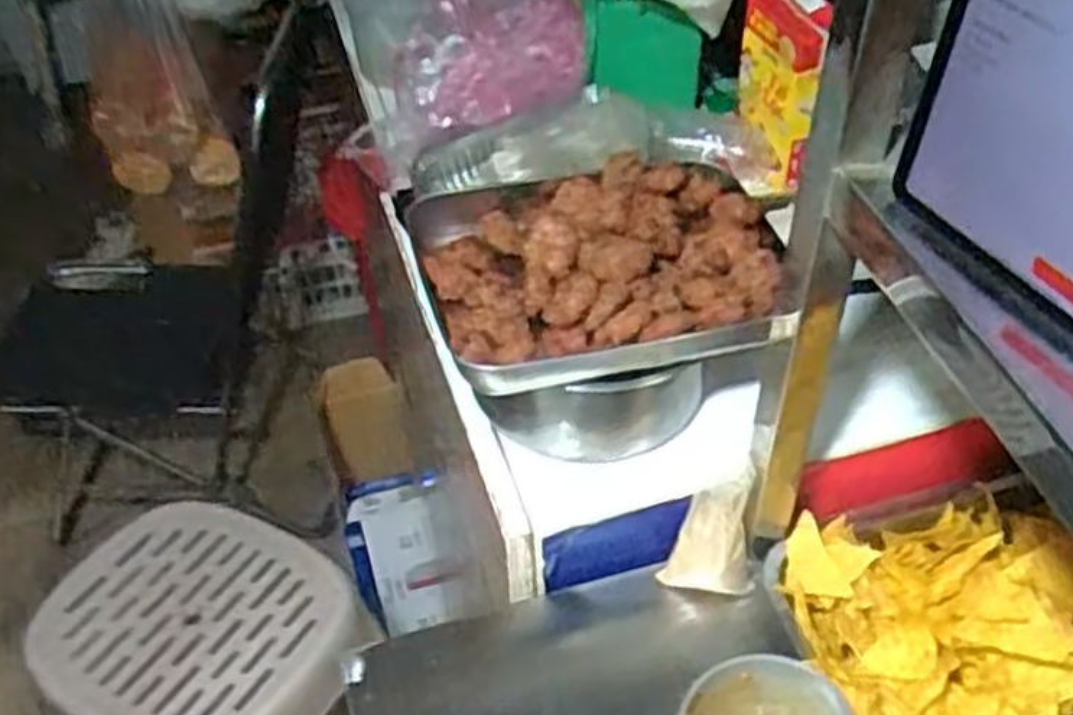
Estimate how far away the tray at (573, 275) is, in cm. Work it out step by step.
Endpoints: (435, 314), (775, 233)
Physical span ≈ 24.9 cm
Span in the image = √((775 - 435)² + (314 - 233)²) = 350 px
Focal length ≈ 1040 px
Depth = focal length × physical span / span in the image = 1040 × 24.9 / 350 = 74.0 cm
